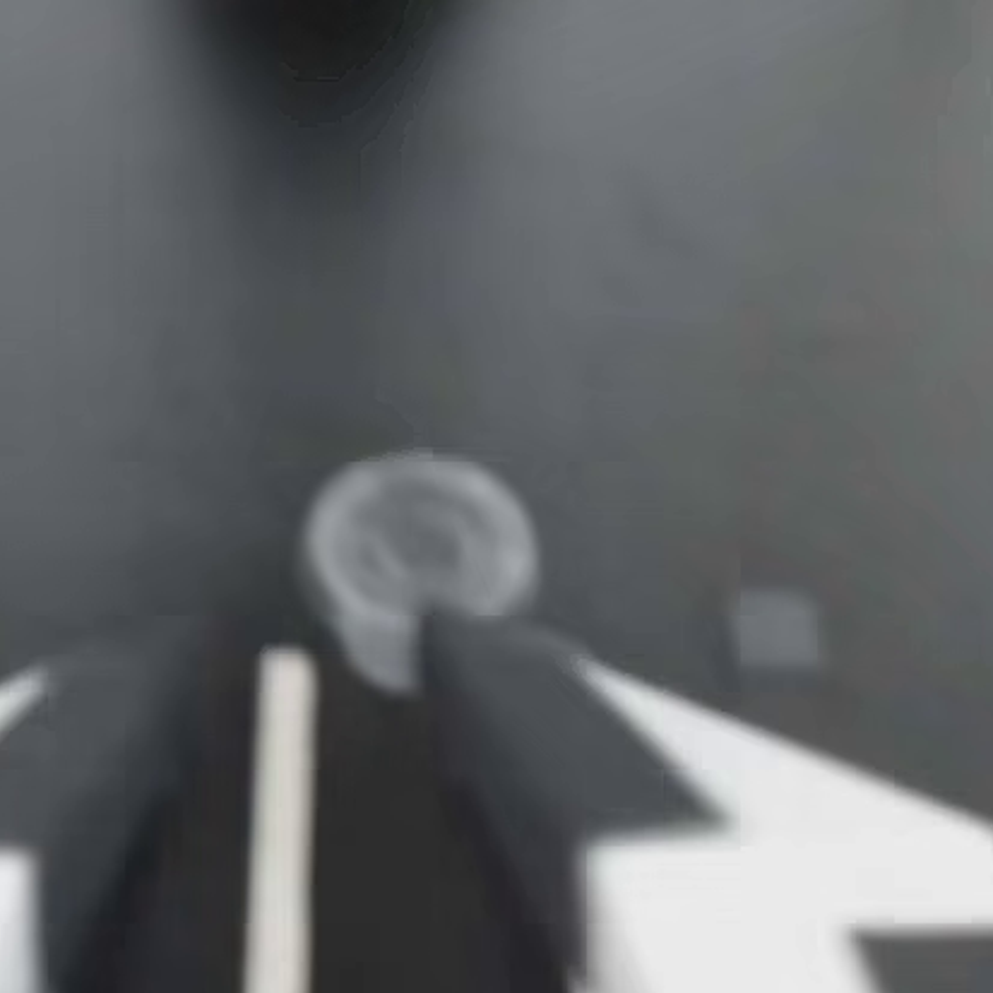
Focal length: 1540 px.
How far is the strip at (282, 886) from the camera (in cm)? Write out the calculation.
Real size: about 1.2 cm
Edges: (248, 885), (311, 887)
Apparent size = sqrt((311 - 248)^2 + (887 - 885)^2) = 63 px
Depth = focal length * real size / apparent size = 1540 * 1.2 / 63 = 29.3 cm
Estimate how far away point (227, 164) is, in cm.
41.7
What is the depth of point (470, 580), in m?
0.31
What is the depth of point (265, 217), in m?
0.41
